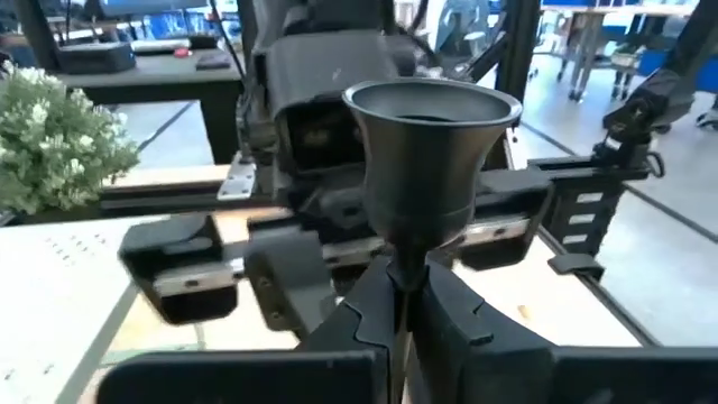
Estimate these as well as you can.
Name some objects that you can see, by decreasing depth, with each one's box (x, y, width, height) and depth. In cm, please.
1. wooden table: [542, 4, 151, 97], 371.7 cm
2. black desk: [58, 49, 185, 115], 78.3 cm
3. green potted plant: [0, 63, 138, 159], 37.0 cm
4. white perforated board: [0, 217, 159, 187], 21.5 cm

